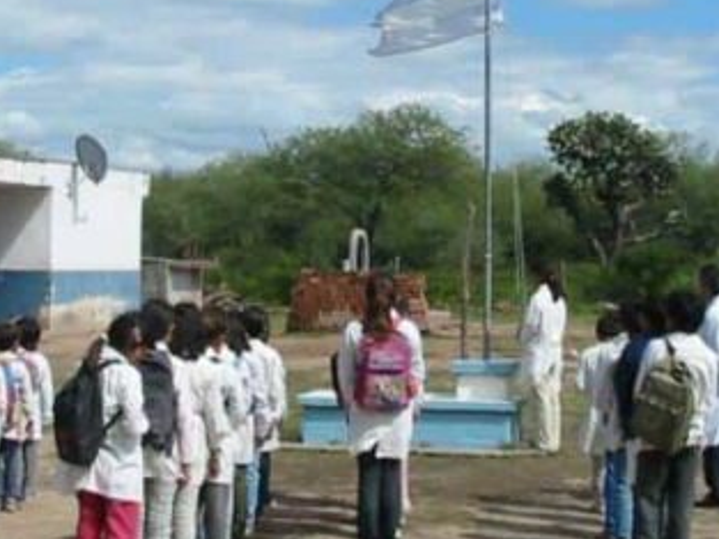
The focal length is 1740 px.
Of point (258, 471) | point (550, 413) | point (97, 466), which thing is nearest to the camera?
point (97, 466)

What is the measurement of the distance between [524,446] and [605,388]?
5.03 meters

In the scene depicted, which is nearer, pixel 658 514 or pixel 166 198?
pixel 658 514

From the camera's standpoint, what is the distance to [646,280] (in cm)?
5220

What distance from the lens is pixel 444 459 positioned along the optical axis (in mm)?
15207

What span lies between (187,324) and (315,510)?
362 cm

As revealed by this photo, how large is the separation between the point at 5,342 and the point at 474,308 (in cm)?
3146

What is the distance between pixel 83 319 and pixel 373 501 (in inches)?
975

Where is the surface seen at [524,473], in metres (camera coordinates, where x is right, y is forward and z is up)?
(1.35, 14.42, -1.67)

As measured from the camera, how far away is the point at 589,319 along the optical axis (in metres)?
43.9

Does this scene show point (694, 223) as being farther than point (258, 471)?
Yes

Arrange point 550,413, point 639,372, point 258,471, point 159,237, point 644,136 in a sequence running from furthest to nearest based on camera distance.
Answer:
point 159,237, point 644,136, point 550,413, point 258,471, point 639,372

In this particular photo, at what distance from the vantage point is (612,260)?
183 feet

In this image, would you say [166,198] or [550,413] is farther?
[166,198]

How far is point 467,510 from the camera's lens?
12.6 metres

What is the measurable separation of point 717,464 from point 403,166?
50483 millimetres

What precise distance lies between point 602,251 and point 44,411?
44.9 meters

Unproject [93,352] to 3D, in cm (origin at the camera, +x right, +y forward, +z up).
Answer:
(-128, 839, -40)

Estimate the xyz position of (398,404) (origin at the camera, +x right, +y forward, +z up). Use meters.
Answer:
(0.23, 10.15, -0.78)

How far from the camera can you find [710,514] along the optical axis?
12308 millimetres

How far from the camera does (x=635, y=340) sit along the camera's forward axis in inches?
391

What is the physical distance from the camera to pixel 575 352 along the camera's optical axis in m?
29.4

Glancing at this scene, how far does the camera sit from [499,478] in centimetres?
1415
